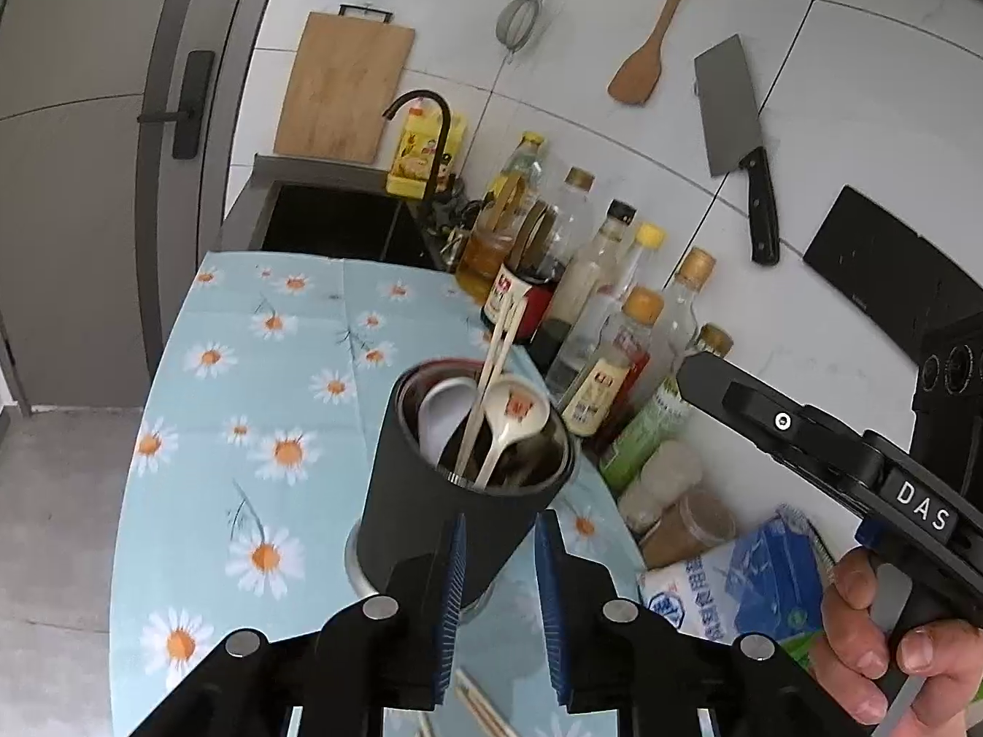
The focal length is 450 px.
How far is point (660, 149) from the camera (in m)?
0.480
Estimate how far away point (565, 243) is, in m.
0.557
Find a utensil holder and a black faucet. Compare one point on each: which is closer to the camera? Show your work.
Utensil holder: at (413, 496), depth ≈ 22.1 cm
Black faucet: at (413, 94), depth ≈ 72.1 cm
Compare the depths: 22.1 < 72.1
Closer: utensil holder
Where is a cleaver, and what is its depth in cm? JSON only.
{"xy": [725, 90], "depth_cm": 36.3}
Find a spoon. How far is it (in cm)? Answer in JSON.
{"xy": [514, 407], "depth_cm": 28.0}
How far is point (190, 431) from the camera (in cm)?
33.7
